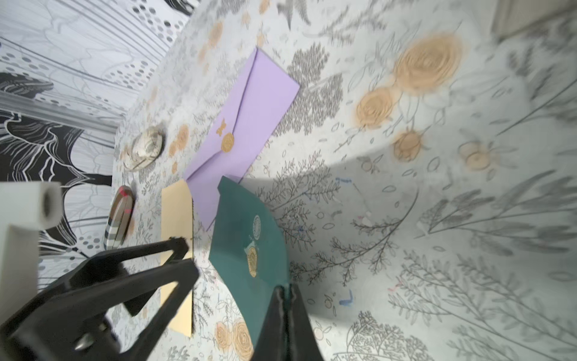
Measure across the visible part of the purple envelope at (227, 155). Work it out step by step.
Actual span ≈ 22.1 cm
Edges: (196, 211), (278, 66)
Span in pixels = sqrt((278 - 196)^2 + (211 - 66)^2) = 167 px
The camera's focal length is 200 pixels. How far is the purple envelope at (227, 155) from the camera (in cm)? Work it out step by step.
Depth = focal length * actual span / span in pixels = 200 * 22.1 / 167 = 26.5 cm
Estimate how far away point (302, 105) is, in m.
0.206
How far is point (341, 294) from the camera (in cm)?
16.0
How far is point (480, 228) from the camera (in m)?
0.116
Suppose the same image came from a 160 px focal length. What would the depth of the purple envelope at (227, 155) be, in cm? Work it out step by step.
Depth = focal length * actual span / span in pixels = 160 * 22.1 / 167 = 21.2 cm
